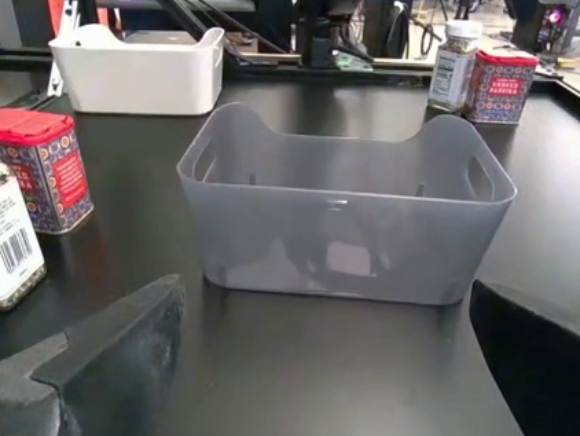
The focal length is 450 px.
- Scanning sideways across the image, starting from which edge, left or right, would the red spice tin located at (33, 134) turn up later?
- right
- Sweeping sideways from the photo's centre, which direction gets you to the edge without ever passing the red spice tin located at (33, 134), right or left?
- right
